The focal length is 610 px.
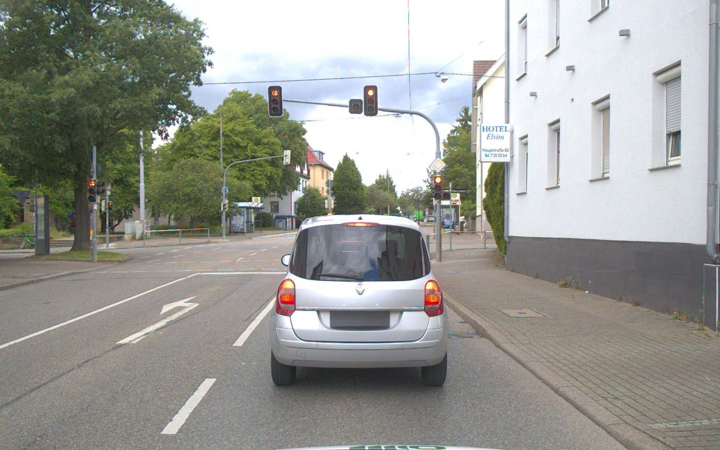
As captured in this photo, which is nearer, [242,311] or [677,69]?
[677,69]

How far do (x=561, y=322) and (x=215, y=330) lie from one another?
488cm

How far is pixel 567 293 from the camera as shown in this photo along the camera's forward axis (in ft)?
37.9

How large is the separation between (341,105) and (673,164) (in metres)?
14.7

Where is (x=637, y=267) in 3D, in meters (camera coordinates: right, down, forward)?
(4.50, 0.73, 10.03)

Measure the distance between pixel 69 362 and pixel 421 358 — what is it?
3961 mm

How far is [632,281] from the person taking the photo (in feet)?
33.2

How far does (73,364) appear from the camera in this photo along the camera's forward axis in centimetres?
644

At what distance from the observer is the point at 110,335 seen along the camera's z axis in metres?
8.26

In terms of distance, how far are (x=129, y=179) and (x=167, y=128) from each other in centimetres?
3033

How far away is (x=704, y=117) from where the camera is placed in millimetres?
8178

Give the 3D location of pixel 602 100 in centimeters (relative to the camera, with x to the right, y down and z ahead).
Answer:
(445, -217, 1138)

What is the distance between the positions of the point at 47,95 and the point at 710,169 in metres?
22.8

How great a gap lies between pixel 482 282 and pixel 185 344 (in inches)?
322

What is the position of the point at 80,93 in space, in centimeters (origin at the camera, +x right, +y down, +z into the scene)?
(-1085, -462, 2299)

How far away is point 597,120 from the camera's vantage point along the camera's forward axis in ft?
38.3

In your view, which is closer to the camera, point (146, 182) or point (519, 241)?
point (519, 241)

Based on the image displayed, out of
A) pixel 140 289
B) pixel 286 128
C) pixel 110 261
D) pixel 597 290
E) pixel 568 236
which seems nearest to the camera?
pixel 597 290

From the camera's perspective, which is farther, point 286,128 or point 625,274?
point 286,128

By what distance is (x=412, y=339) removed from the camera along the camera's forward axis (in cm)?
521

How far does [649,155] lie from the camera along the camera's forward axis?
960 centimetres

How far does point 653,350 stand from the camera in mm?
6713

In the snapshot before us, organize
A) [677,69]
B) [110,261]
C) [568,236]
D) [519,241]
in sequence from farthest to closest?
[110,261], [519,241], [568,236], [677,69]
